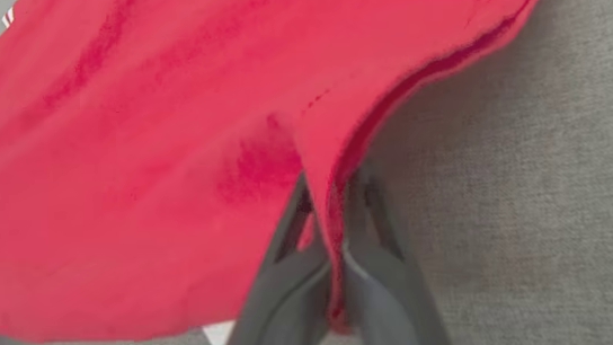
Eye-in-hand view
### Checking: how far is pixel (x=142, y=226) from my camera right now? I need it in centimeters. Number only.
20.7

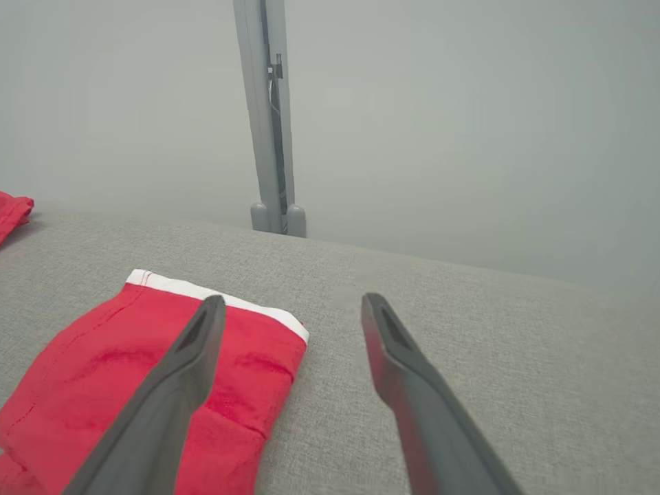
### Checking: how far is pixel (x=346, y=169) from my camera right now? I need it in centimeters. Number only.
61.0

